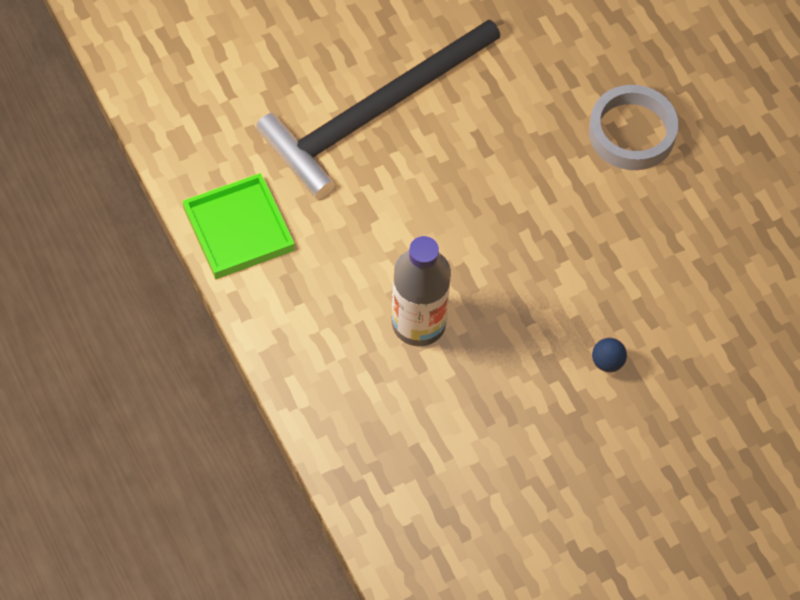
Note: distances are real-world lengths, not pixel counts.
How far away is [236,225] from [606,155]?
0.41 m

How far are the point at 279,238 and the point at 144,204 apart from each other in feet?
3.68

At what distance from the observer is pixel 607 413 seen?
2476 mm

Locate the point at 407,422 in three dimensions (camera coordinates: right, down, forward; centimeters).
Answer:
(0.8, 12.8, 246.5)

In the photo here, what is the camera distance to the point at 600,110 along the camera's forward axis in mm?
2620

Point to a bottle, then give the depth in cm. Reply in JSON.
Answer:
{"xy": [421, 293], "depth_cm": 240.4}

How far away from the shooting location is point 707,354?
2511 millimetres

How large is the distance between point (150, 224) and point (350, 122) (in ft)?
3.54

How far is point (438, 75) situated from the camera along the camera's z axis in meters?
2.65

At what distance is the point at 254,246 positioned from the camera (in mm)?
2554

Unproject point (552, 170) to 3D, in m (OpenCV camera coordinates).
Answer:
(0.168, -0.143, 2.611)

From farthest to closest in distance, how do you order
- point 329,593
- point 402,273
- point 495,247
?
1. point 329,593
2. point 495,247
3. point 402,273

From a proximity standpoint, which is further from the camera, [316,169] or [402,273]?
[316,169]

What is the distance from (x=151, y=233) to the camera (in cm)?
362.2

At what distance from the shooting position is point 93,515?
3406 mm

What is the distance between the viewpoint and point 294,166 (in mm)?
2581

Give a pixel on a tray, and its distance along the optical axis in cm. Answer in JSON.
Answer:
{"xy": [238, 226], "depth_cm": 256.5}

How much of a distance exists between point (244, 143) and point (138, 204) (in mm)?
1054

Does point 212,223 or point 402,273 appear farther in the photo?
point 212,223
